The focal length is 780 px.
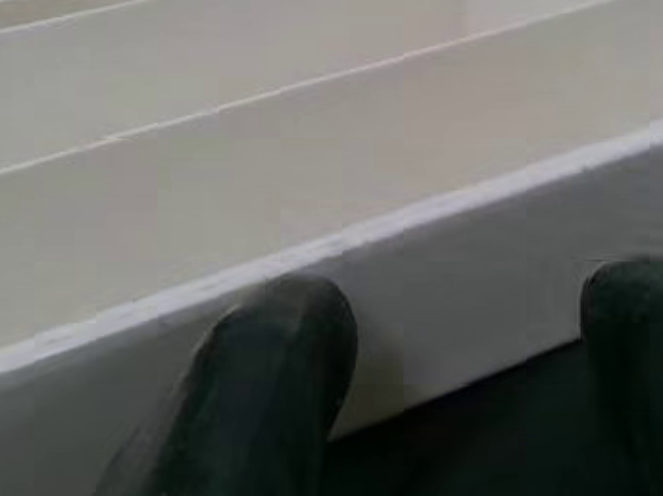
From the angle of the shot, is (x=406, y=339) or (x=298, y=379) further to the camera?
(x=406, y=339)

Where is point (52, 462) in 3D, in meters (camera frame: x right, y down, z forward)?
(-0.030, 0.023, 0.087)

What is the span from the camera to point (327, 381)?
0.250ft

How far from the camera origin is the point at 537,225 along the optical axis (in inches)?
3.78

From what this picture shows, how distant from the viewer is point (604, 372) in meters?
0.084

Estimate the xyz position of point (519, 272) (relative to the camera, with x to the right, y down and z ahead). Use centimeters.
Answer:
(2.4, 0.3, 9.9)

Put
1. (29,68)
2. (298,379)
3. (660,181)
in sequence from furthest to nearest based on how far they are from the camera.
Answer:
1. (29,68)
2. (660,181)
3. (298,379)

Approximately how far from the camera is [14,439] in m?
0.084

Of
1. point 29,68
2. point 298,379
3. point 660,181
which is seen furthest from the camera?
point 29,68

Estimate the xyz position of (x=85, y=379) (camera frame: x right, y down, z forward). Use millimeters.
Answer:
(-25, 13, 83)

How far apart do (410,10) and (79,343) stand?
11.2cm

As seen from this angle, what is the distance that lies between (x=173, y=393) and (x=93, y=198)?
0.047 meters

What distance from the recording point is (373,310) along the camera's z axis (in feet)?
0.311

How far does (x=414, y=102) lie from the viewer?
11.9cm

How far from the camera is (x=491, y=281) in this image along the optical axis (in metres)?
0.098

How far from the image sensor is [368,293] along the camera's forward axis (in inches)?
3.68

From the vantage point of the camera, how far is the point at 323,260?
90 mm

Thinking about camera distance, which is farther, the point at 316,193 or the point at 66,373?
the point at 316,193

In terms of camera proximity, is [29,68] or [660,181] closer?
[660,181]

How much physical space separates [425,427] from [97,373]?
0.152 ft

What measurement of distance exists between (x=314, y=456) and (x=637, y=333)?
34 mm

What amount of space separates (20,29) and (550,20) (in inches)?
3.72
